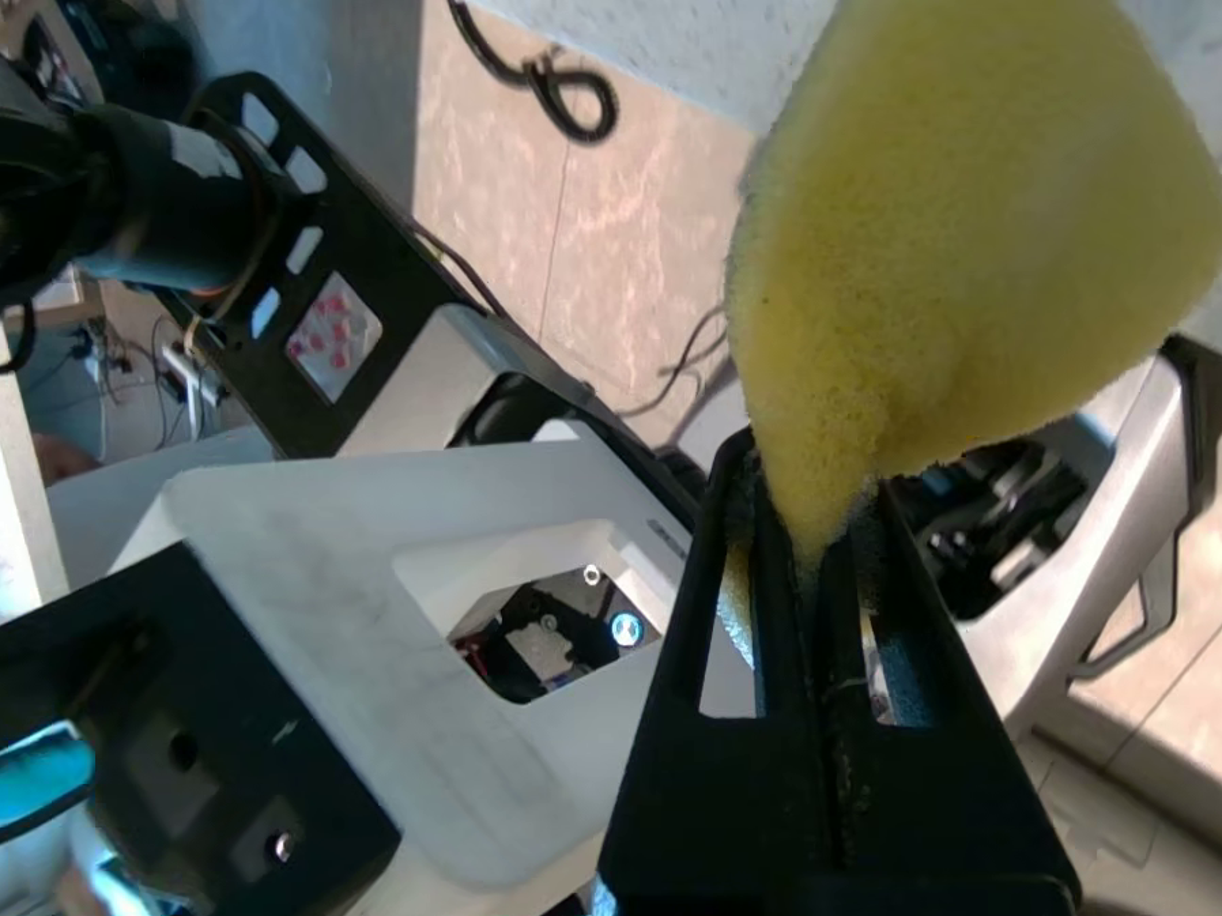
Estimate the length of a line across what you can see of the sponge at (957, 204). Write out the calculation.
True span ≈ 6.2 cm
Edges: (731, 352), (1163, 71)
Apparent span = √((1163 − 731)² + (352 − 71)²) = 515 px
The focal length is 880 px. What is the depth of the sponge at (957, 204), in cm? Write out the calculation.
Distance from the camera = focal length × true span ÷ apparent span = 880 × 6.2 ÷ 515 = 10.6 cm
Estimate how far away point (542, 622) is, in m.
0.487
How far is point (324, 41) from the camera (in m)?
1.830
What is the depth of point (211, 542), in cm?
21.9
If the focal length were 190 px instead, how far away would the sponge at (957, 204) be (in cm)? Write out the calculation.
Distance from the camera = focal length × true span ÷ apparent span = 190 × 6.2 ÷ 515 = 2.3 cm
